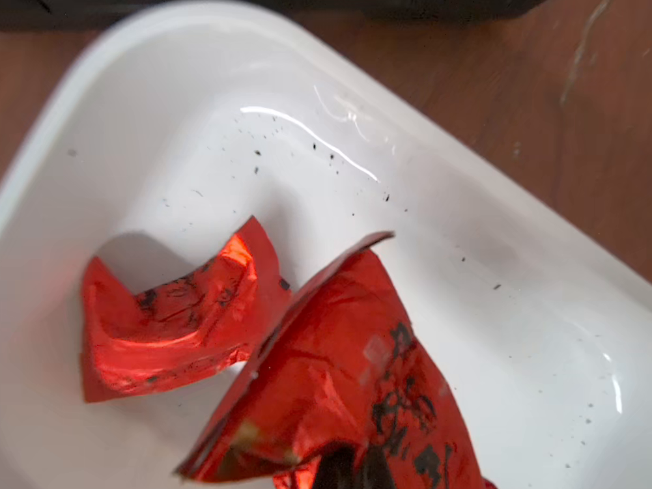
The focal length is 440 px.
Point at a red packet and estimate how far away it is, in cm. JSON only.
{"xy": [165, 337], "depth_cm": 15.4}
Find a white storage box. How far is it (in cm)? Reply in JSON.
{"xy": [630, 426], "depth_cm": 19.3}
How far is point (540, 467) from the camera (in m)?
0.196
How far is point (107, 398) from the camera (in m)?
0.166
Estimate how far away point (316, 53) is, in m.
0.120
